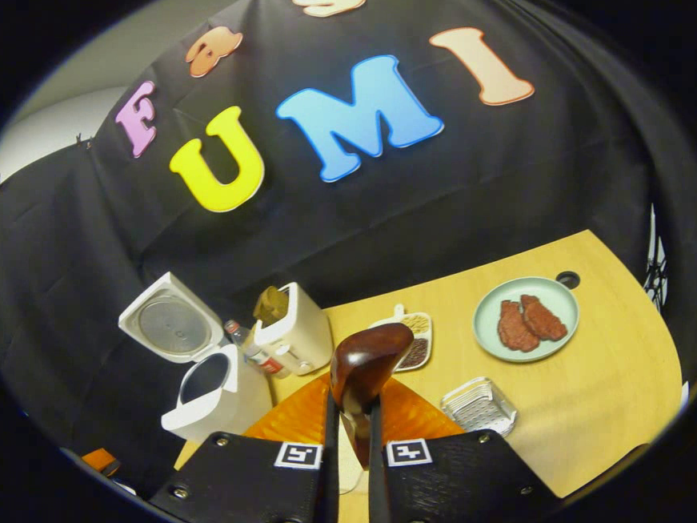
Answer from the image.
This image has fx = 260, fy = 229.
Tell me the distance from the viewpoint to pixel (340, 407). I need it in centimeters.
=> 9.7 cm.
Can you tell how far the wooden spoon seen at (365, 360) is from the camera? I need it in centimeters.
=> 8.3 cm.
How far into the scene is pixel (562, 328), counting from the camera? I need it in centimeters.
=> 30.0 cm.
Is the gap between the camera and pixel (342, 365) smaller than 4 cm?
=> No.
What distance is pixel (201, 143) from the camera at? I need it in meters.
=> 0.604 m.
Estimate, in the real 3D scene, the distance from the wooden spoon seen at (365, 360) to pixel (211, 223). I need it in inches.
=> 32.3 in.
